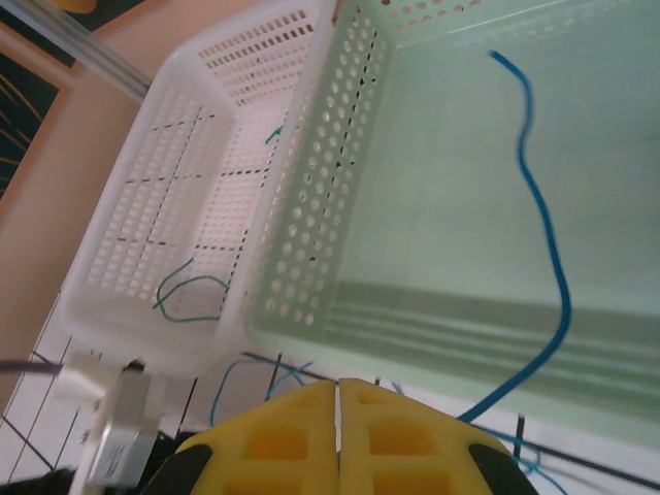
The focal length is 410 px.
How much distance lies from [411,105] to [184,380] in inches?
13.95

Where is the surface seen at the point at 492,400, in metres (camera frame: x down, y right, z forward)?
(0.067, 0.073, 0.182)

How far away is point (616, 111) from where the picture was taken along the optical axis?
27.3cm

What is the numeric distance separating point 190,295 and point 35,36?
1.914 ft

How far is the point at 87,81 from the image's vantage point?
0.753 m

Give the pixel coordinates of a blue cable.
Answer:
(547, 228)

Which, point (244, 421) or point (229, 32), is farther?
point (229, 32)

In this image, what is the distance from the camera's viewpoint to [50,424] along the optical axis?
20.99 inches

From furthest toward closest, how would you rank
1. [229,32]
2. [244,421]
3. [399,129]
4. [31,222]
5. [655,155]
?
1. [31,222]
2. [229,32]
3. [399,129]
4. [655,155]
5. [244,421]

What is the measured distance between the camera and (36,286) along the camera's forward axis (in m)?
0.701

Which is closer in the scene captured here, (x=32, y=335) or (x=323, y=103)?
(x=323, y=103)

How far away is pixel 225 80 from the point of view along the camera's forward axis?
1.675ft

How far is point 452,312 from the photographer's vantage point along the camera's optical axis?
0.288 metres

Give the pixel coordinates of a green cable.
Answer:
[190,320]

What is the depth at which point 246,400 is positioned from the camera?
1.194 ft

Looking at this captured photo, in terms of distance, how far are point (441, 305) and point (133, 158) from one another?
0.380m

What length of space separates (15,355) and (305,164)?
26.30 inches

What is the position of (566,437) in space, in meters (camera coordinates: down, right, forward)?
(0.105, 0.134, 0.227)

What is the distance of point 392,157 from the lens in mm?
370
